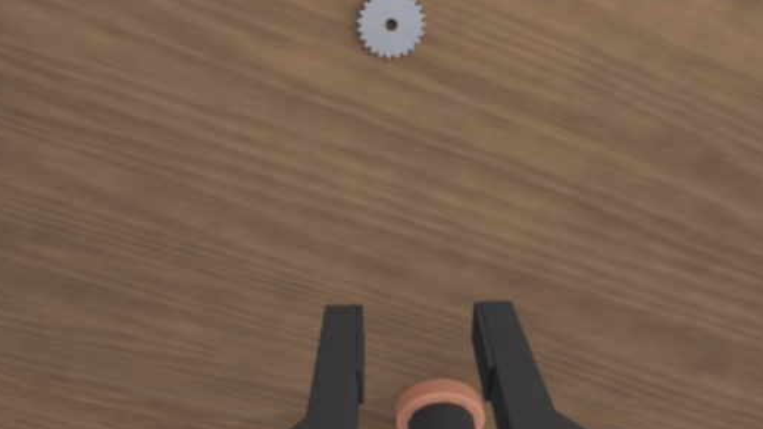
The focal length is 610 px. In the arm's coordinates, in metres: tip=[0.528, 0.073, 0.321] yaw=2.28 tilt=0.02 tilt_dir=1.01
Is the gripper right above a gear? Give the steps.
Gear: at (385, 11)
Going straight down, the gripper lands at: (383, 18)
Offset right in the image ≈ 0.002 m
Offset up in the image ≈ 0.005 m
Image right, in the arm's axes = (cos(yaw), sin(yaw)) = (cos(2.28), sin(2.28)) = (-0.651, 0.759)
Image up, in the arm's axes = (-sin(yaw), cos(yaw)) = (-0.759, -0.651)
Move = offset right · image right + offset up · image up = 0.002 · (-0.651, 0.759) + 0.005 · (-0.759, -0.651) = (-0.005, -0.002) m
Goal = tip + move = (0.528, 0.073) + (-0.005, -0.002) = (0.523, 0.071) m
Length of the move = √((-0.005)² + (-0.002)²) = 0.005 m
Lined up (within 0.02 m)? 0.005 < 0.02, so yes
